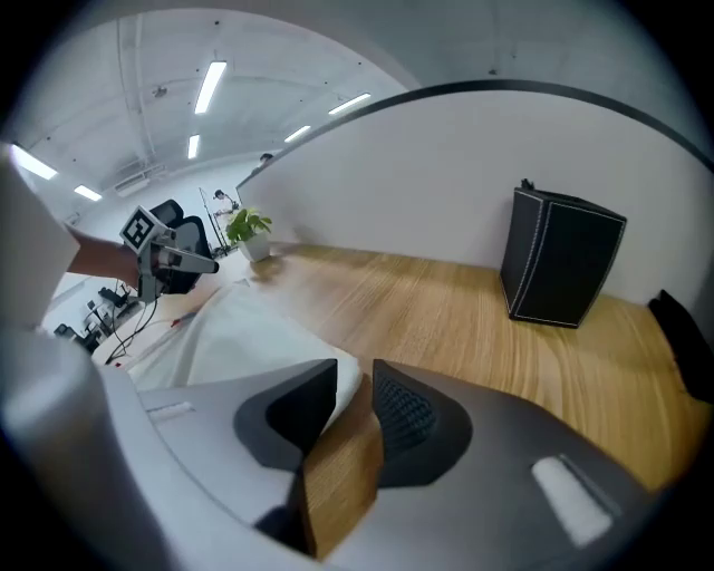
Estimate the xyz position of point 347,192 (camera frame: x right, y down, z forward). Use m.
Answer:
(-0.017, -0.163, 0.295)

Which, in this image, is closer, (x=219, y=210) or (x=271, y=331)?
(x=271, y=331)

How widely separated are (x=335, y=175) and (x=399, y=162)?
13.2 cm

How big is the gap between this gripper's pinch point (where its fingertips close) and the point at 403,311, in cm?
8.6

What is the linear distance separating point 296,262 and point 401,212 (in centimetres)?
22.8

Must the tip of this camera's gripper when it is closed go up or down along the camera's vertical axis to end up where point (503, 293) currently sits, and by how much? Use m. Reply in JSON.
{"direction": "up", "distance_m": 0.036}

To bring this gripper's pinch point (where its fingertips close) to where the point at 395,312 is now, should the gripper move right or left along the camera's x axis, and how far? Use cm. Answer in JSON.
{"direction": "right", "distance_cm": 4.7}

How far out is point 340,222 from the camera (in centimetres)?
34.3

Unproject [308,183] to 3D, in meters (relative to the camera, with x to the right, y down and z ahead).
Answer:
(-0.108, -0.214, 0.340)

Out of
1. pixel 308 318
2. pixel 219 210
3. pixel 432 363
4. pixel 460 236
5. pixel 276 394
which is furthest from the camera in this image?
pixel 219 210

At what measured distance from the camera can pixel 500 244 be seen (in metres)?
0.19

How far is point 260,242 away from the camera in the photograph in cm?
41.5

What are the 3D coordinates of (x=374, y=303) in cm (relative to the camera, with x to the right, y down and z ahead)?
(2.0, 2.8, 18.9)

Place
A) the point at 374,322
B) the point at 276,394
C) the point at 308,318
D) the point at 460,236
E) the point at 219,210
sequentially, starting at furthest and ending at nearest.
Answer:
the point at 219,210
the point at 460,236
the point at 308,318
the point at 374,322
the point at 276,394

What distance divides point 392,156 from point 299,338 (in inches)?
10.59

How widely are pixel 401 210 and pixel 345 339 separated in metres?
0.21

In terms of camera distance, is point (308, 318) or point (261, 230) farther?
point (261, 230)

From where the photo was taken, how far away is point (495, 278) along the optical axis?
7.17 inches

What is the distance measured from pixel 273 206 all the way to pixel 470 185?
0.51 metres

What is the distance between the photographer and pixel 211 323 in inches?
7.77

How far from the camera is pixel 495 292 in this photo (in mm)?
161

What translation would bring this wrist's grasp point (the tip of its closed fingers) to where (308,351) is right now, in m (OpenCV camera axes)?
(-0.036, 0.012, 0.035)

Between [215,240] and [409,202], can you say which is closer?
[409,202]

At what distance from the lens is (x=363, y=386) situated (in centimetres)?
12.3

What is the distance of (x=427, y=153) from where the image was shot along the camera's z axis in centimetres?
18.6

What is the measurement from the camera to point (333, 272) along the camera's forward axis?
273 mm

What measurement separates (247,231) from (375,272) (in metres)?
0.35
